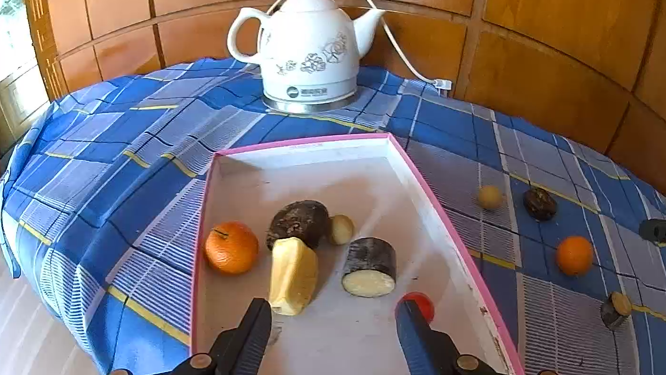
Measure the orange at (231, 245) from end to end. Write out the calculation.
Physical size ≈ 3.7 cm
Edges: (231, 221), (231, 274)
Size in the image = 274 - 221 = 53 px
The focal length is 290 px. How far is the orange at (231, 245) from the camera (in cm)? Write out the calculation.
Distance = focal length · physical size / size in the image = 290 · 3.7 / 53 = 20.2 cm
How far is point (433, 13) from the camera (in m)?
0.399
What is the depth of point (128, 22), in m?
0.531
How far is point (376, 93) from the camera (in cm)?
46.1
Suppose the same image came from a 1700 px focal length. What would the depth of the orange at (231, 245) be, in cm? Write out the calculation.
Distance = focal length · physical size / size in the image = 1700 · 3.7 / 53 = 118.7 cm
